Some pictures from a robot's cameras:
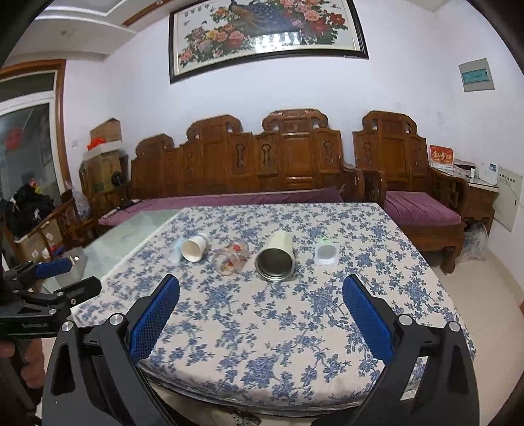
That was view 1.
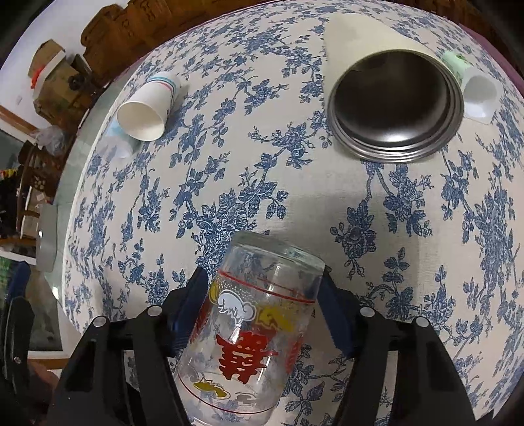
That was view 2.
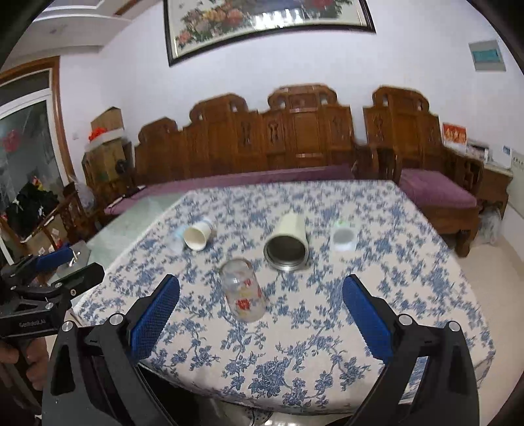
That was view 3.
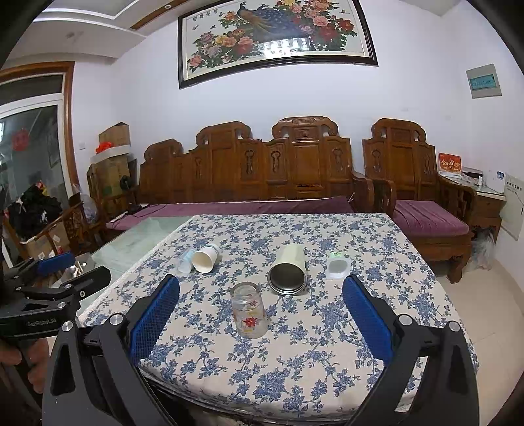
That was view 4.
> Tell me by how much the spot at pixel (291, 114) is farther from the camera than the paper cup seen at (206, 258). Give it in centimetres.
88.9 cm
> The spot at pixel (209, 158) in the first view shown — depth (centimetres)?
165.7 cm
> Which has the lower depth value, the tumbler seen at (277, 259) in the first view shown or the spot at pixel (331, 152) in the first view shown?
The tumbler seen at (277, 259) in the first view shown
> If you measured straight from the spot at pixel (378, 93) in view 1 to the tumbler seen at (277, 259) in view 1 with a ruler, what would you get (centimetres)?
163.1 cm
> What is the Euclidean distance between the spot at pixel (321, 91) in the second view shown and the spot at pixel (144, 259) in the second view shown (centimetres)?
24.3 cm
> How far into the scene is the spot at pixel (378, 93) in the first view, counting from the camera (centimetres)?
119.6 cm
